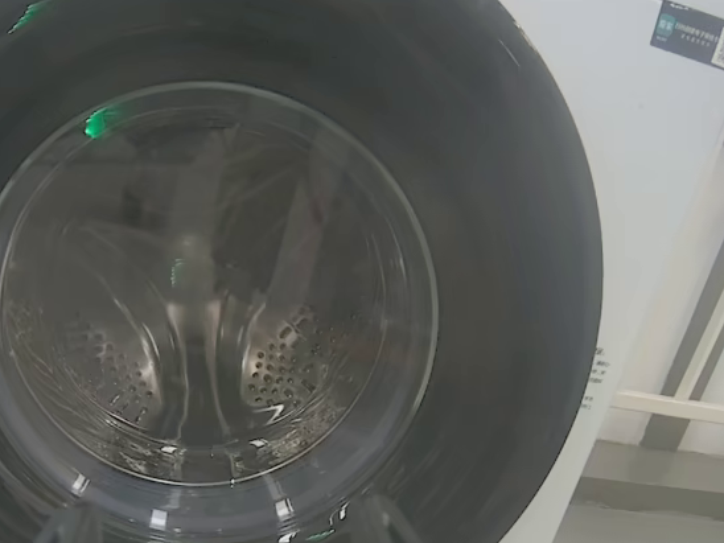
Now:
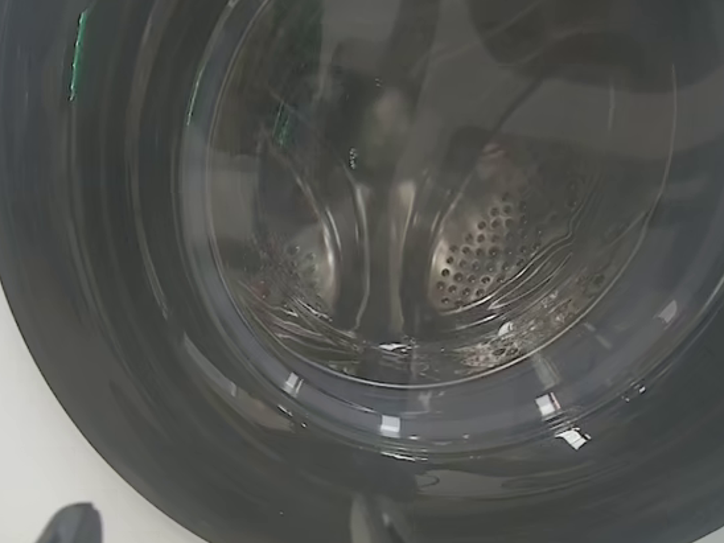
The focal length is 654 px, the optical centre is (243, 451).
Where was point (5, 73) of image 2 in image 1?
out of view
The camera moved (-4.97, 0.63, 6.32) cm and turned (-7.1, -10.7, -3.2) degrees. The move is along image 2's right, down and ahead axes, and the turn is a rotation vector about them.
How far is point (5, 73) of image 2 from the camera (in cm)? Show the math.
Match in image 1: out of view, so can't triangulate
Depth ≈ 28.9 cm
